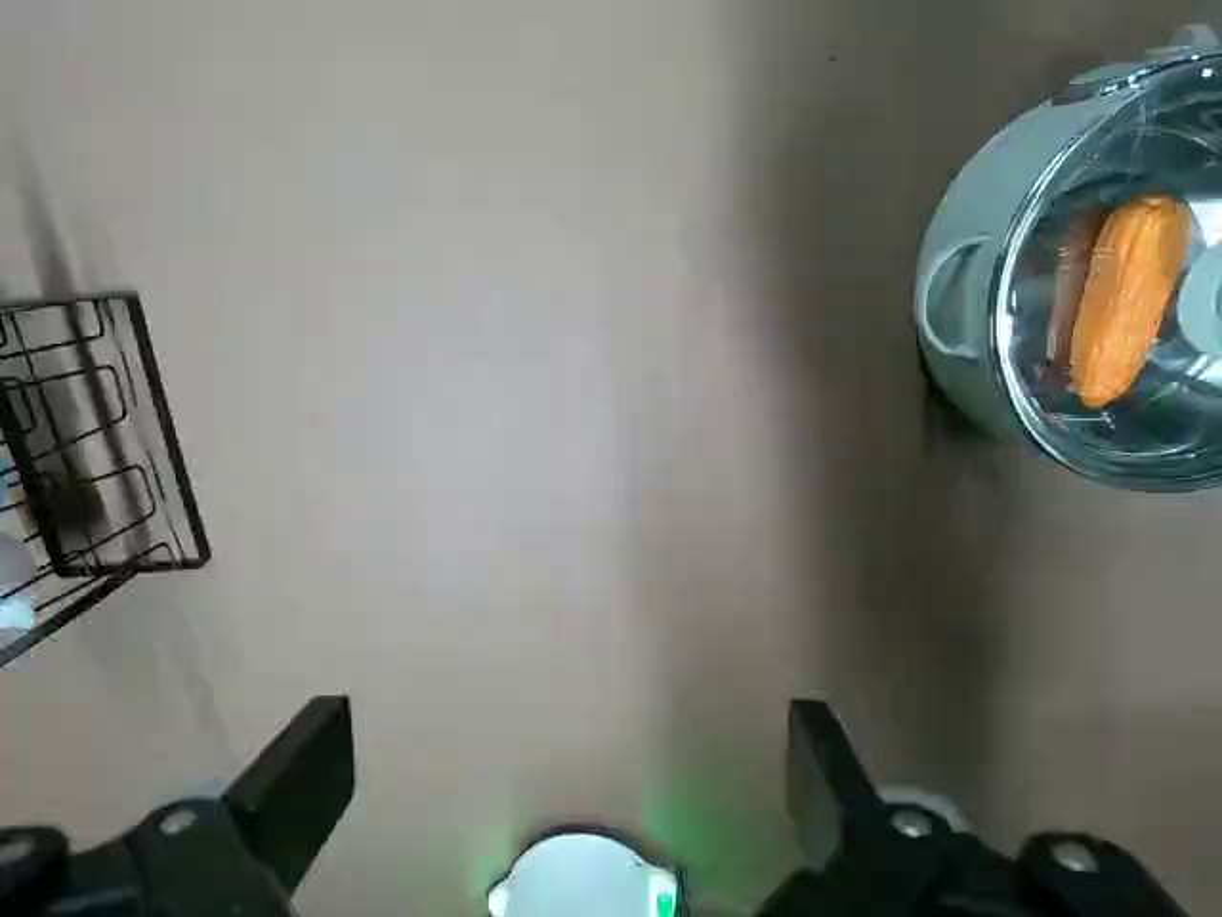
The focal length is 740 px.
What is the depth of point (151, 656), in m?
0.665
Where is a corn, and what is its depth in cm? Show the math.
Position in the image: (1123, 298)
Endpoints: (1097, 406), (1154, 198)
Size in pixels = sqrt((1154 - 1097)^2 + (406 - 198)^2) = 216 px
True size ≈ 13.3 cm
Distance = focal length * true size / size in pixels = 740 * 13.3 / 216 = 45.6 cm
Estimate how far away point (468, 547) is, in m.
0.621
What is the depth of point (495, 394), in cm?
57.9
